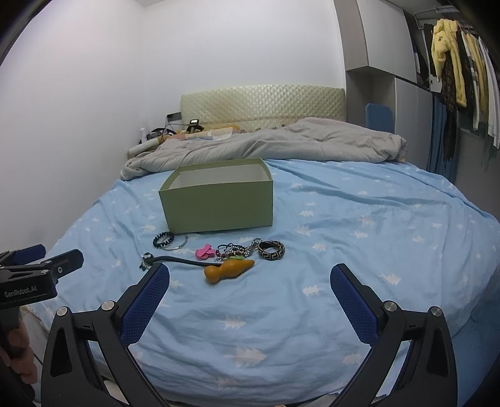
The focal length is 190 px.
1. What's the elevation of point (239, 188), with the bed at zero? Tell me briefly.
It's 3.5 in up.
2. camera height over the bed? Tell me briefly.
The camera is at 9.3 in.
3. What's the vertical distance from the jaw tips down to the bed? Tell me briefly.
I'd estimate 5.6 in.
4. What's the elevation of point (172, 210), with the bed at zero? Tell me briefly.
Its height is 2.3 in.
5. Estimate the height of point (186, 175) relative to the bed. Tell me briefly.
It's 3.1 in up.
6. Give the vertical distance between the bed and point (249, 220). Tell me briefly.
Its height is 0.7 in.
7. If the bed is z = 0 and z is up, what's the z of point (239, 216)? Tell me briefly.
Its height is 1.1 in.
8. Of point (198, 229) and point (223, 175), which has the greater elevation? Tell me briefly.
It's point (223, 175).
